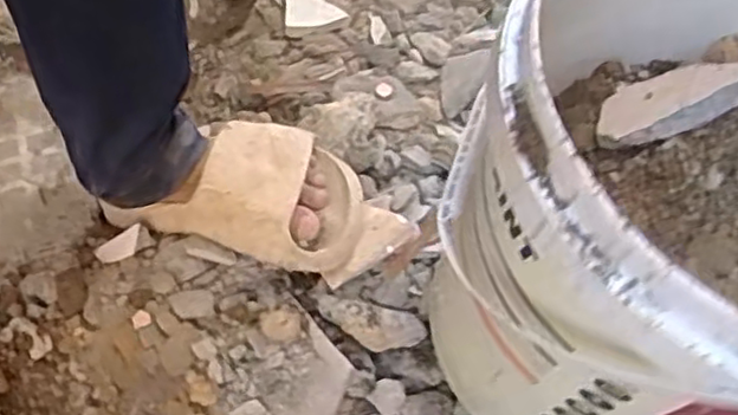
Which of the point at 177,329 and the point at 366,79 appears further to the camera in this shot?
the point at 366,79

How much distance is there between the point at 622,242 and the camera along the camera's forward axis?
35.2cm

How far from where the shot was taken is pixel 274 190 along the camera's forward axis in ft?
2.232

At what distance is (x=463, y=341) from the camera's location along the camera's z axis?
1.964 ft

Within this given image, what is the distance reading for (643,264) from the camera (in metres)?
0.348

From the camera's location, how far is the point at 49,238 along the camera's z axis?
2.532 ft

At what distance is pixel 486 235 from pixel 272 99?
0.391 metres

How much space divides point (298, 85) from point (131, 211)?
0.708 feet

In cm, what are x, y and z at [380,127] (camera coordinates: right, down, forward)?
(1.0, -8.1, 79.2)

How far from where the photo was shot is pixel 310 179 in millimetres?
715

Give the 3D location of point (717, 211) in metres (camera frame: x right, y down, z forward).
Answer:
(0.221, 0.002, 0.513)

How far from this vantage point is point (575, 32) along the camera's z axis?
1.882 feet

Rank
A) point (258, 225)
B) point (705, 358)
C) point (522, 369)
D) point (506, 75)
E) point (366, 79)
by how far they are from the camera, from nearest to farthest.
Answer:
point (705, 358)
point (506, 75)
point (522, 369)
point (258, 225)
point (366, 79)

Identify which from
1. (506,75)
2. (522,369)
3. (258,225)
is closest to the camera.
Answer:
(506,75)

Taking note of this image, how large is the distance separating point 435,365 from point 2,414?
0.382 metres

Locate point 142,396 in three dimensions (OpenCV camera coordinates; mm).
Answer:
(-204, 170, 697)

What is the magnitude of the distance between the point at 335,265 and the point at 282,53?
0.279 metres

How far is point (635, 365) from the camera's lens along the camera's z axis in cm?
40.7

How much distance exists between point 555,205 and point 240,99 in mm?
528

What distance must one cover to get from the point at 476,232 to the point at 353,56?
39.9 cm

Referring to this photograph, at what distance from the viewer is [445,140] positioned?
0.799 m

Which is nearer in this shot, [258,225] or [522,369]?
[522,369]

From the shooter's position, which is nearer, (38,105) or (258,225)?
(258,225)
